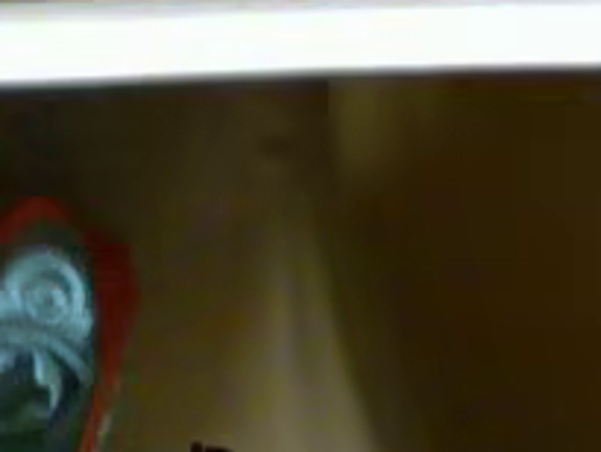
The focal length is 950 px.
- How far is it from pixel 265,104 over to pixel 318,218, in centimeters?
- About 1.9 cm, straight-line.
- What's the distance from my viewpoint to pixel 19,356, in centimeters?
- Estimated at 9.5 cm.
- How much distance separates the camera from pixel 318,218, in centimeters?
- The camera is 14.4 cm from pixel 318,218.
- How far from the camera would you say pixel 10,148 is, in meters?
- Somewhere near 0.129 m.
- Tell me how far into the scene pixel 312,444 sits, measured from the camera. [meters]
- I'd estimate 0.153 m.
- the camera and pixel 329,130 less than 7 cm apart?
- nope
